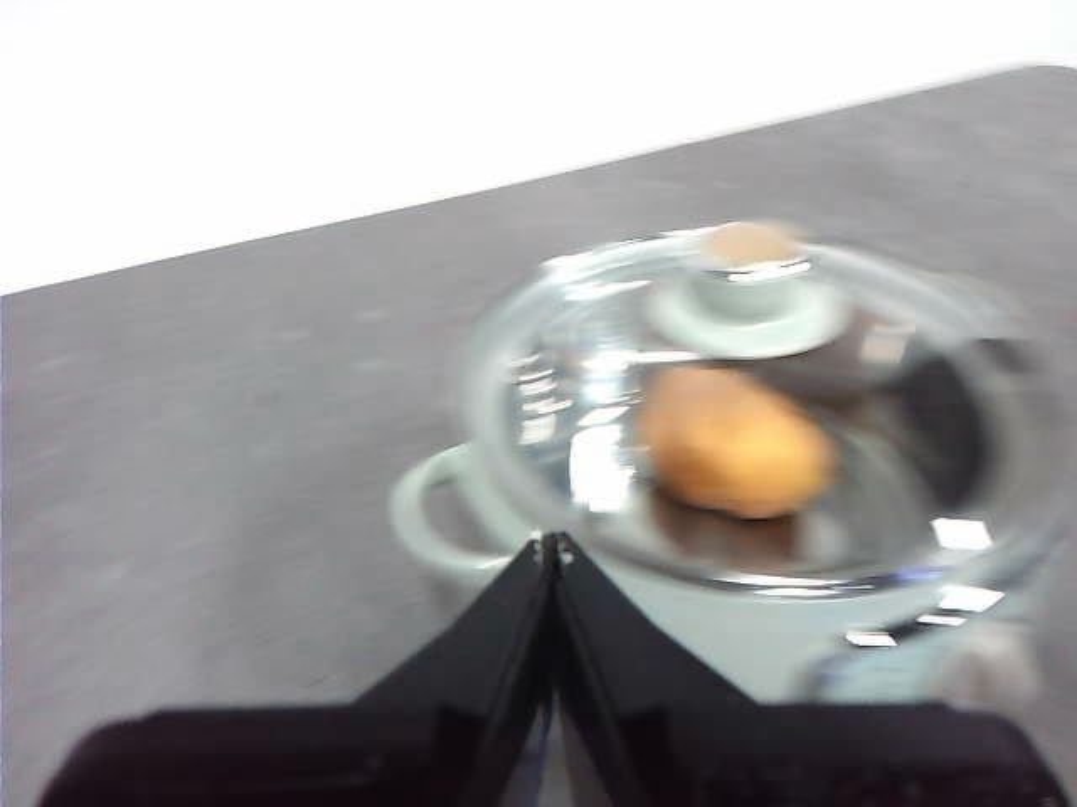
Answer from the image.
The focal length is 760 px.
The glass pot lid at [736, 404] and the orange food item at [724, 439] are 2.0 centimeters apart.
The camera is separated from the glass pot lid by 36.0 centimeters.
